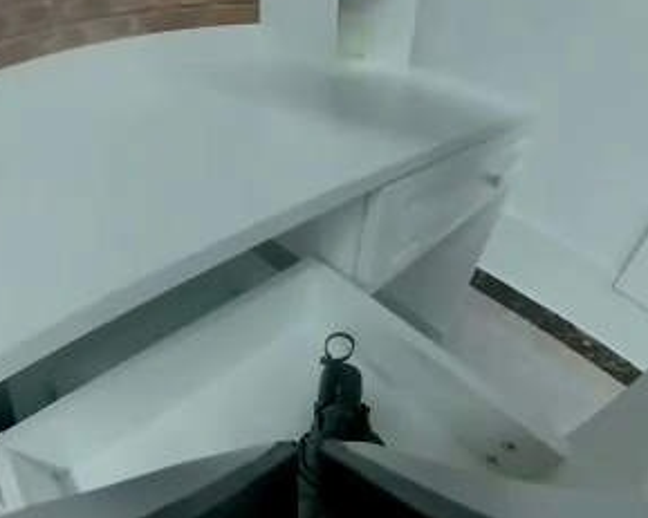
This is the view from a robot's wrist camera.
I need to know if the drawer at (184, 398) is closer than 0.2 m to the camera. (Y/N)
N.
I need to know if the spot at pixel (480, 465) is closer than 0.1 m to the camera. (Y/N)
N.
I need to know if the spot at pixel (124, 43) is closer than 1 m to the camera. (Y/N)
Y.
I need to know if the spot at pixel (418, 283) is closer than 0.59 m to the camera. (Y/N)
N.
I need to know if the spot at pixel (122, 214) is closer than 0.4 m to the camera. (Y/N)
Y.
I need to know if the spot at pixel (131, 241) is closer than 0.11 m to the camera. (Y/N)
N.
